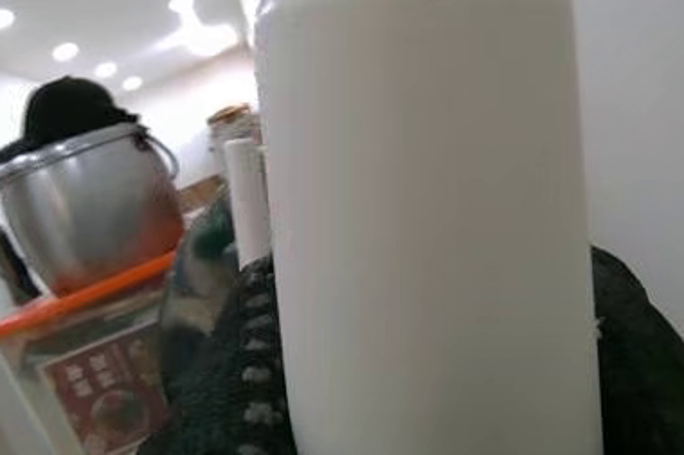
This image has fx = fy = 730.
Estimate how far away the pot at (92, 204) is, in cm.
117.1
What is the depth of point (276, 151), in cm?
6.3
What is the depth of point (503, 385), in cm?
5.9
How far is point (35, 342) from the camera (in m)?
1.118
